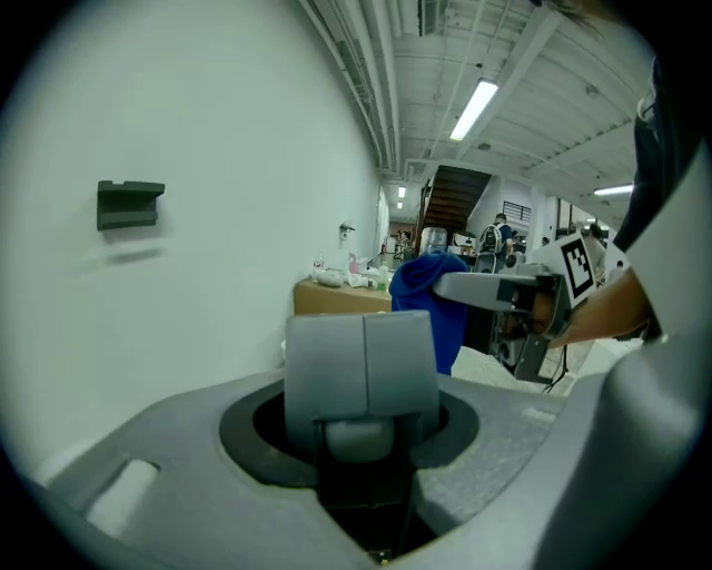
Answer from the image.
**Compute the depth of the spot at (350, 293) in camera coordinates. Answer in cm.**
98.6 centimeters

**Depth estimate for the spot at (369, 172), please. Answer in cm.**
264.6 centimeters

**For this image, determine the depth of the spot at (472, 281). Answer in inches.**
5.1 inches

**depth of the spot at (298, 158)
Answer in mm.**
872 millimeters

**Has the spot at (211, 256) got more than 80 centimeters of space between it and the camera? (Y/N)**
N

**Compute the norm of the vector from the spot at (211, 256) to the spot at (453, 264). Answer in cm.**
71.0 centimeters

